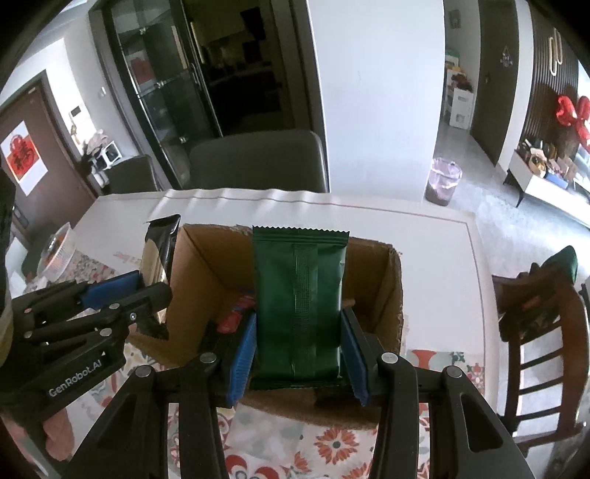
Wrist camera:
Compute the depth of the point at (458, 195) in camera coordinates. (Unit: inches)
56.5 in
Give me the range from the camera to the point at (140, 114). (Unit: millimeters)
1211 mm
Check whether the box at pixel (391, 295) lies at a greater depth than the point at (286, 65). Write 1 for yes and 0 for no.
0
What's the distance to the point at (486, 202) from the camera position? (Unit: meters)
1.346 m
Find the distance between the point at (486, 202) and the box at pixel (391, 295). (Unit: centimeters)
192.1 cm
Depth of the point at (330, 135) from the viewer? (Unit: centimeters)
107.6 cm
